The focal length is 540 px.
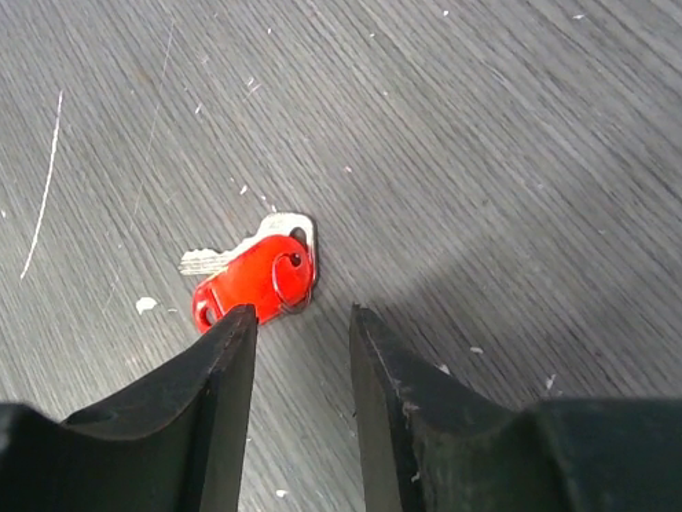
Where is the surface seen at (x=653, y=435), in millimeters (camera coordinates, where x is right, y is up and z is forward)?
(20, -11, 35)

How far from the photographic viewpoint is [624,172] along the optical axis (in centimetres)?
12.7

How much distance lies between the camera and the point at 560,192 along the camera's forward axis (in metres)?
0.133

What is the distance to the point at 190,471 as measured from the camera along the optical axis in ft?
0.207

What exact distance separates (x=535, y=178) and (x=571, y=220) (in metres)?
0.013

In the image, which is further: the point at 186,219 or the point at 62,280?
the point at 62,280

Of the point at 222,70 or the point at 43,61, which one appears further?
the point at 43,61

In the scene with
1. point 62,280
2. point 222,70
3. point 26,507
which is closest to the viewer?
point 26,507

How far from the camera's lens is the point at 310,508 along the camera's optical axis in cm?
16.0

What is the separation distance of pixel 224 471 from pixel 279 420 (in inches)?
2.99

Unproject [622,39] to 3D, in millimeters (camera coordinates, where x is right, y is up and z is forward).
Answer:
(65, 50, 128)

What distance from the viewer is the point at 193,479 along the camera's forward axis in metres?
0.068

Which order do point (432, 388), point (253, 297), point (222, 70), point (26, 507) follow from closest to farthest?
1. point (26, 507)
2. point (432, 388)
3. point (253, 297)
4. point (222, 70)

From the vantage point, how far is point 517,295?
137 mm

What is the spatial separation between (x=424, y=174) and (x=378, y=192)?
0.045ft

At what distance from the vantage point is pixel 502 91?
0.456 feet

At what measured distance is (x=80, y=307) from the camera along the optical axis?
0.204 metres

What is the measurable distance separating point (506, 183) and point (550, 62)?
0.101 feet

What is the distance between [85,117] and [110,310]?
0.076m

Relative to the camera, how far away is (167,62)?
187 mm

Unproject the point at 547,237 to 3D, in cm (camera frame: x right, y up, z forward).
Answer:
(5.0, 0.5, 13.4)
